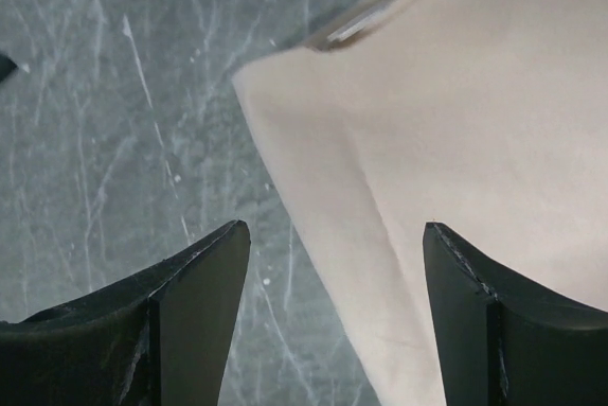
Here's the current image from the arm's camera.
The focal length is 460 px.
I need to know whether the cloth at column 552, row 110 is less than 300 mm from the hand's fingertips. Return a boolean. true
